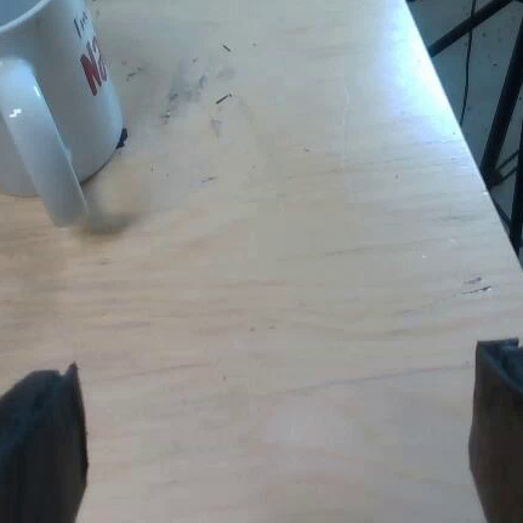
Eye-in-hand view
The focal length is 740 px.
Input: For the quickest grab of the handle at (44, 153), should the gripper parked at the right or left edge of the picture be used?
Output: left
Input: After exchanging the two side halves of this picture, would the right half contain the handle at (44, 153)?
Output: yes
